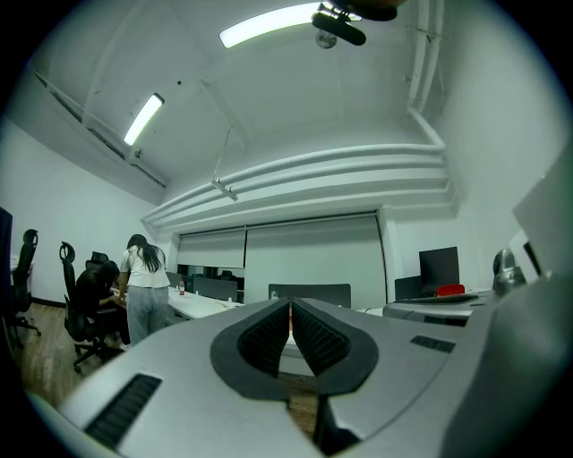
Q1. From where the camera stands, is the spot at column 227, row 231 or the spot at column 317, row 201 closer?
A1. spot at column 317, row 201

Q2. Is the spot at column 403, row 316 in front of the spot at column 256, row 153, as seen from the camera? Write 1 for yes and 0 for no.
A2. 1

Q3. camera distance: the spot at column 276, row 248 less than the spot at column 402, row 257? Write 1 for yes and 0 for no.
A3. 0

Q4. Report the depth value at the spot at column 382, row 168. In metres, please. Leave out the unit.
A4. 1.08

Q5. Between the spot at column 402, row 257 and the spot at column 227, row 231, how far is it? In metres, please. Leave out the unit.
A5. 2.39

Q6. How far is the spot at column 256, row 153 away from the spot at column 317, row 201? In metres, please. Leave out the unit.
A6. 1.35

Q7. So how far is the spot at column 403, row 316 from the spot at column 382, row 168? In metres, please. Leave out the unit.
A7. 1.45

